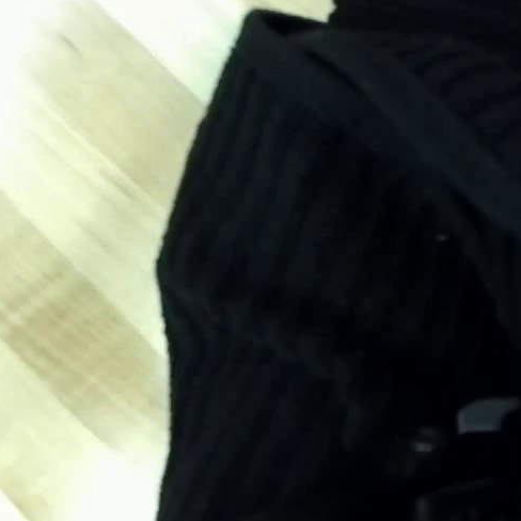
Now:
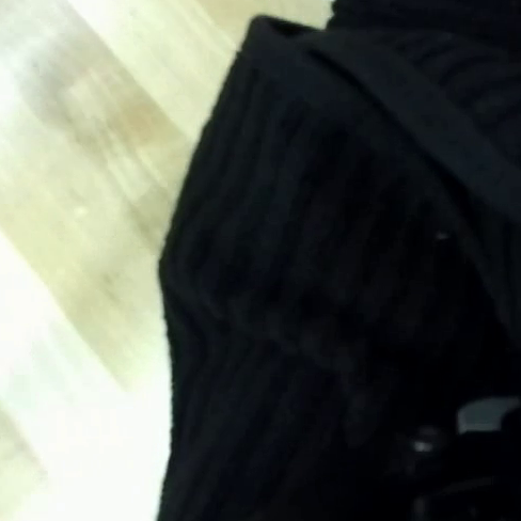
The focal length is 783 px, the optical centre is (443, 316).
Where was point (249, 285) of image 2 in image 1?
moved
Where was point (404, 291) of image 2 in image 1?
moved
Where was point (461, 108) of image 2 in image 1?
moved
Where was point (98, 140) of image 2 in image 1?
out of view
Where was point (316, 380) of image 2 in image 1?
moved
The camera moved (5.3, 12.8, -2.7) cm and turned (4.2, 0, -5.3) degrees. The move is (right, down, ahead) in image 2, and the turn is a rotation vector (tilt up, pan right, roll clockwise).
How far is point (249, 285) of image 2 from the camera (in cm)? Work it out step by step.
Same point in image 1: it moved, so can't triangulate
Depth ≈ 15.8 cm
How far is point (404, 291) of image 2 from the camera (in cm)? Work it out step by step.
Same point in image 1: it moved, so can't triangulate
Depth ≈ 15.6 cm
